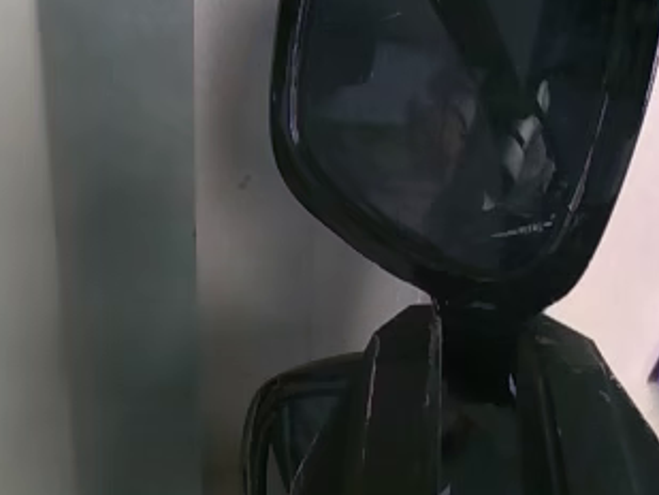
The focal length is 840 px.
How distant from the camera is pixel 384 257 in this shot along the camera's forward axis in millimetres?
125

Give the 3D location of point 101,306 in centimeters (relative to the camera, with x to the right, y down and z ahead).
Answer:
(-4.1, 1.1, 15.4)

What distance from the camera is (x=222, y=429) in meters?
0.202

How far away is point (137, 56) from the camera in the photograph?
14.1 cm

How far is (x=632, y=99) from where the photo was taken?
0.354 feet

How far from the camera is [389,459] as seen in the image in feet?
0.304

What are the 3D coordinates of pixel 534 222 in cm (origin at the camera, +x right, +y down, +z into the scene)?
(2.9, -0.3, 11.7)

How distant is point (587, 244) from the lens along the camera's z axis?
116 millimetres

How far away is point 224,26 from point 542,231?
0.278 feet

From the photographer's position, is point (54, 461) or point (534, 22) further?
point (54, 461)

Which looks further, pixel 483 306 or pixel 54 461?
pixel 54 461

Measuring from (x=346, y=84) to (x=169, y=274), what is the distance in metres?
0.054

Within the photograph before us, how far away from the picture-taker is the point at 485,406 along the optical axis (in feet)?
0.412

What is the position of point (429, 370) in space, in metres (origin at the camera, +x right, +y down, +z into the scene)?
(0.013, 0.016, 0.109)

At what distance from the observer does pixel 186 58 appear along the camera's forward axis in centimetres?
14.4

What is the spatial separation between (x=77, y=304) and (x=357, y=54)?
7.7 cm

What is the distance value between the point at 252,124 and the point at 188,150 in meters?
0.034

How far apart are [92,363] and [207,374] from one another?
3.9cm

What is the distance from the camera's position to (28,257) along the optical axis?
16.8cm

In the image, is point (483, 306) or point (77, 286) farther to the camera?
point (77, 286)

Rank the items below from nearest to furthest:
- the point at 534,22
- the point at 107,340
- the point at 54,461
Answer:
1. the point at 534,22
2. the point at 107,340
3. the point at 54,461

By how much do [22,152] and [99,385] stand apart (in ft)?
0.149

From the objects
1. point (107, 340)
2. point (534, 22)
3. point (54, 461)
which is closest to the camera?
point (534, 22)
